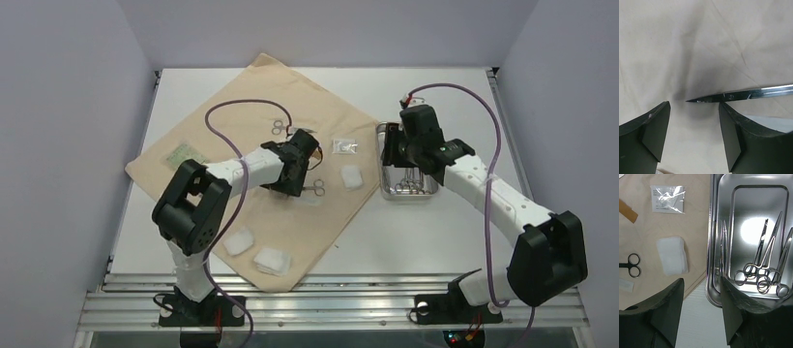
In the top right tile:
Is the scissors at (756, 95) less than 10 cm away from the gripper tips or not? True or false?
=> true
